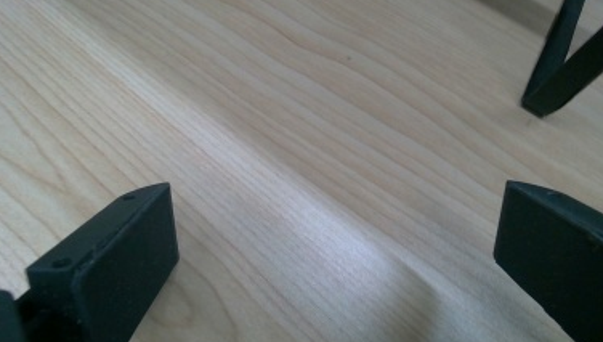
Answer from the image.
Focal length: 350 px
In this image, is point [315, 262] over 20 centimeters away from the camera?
no
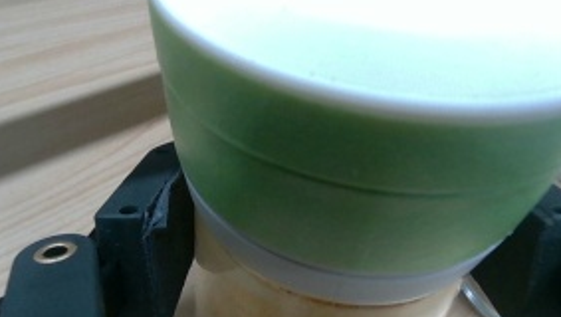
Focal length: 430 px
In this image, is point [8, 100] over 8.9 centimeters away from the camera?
yes
